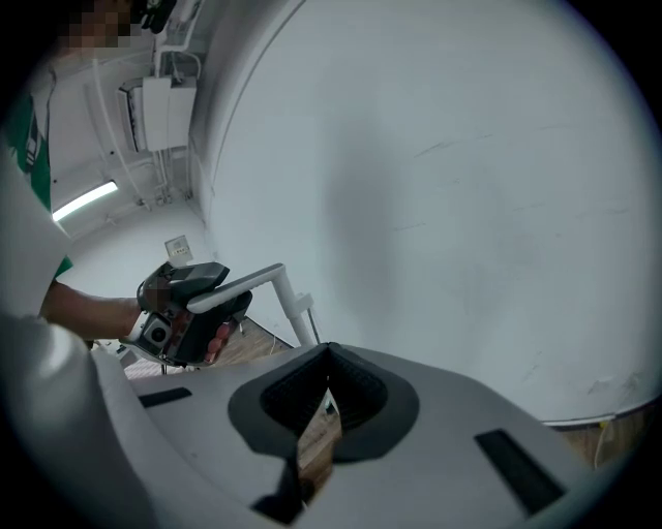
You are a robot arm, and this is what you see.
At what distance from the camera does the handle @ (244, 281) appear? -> I'd say 6.8 in.
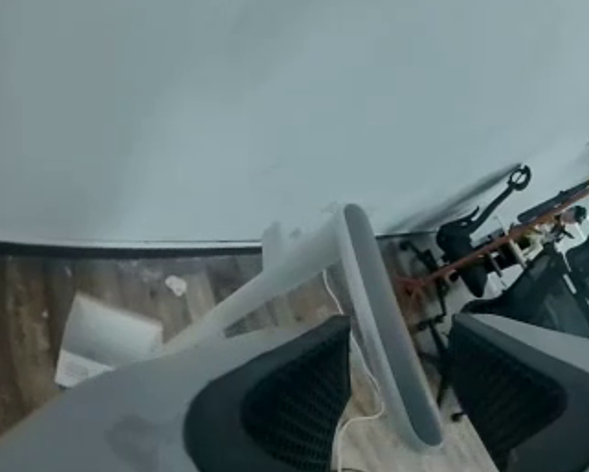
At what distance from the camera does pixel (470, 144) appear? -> I'd say 32.3 in.
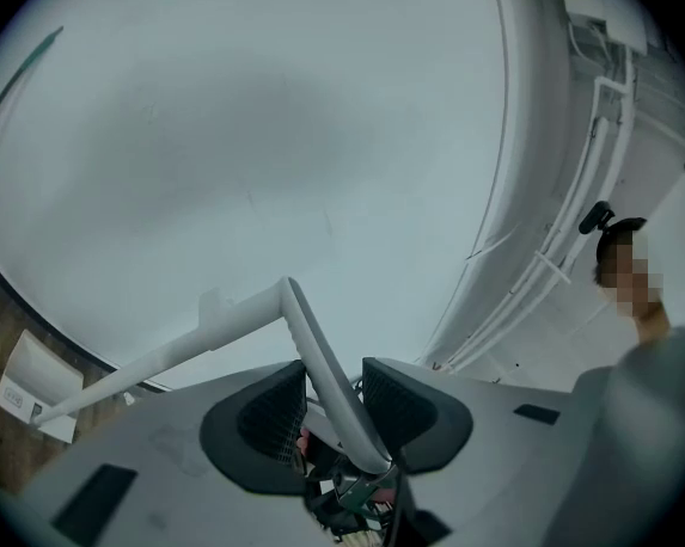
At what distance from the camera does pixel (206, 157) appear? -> I'd say 10.6 in.
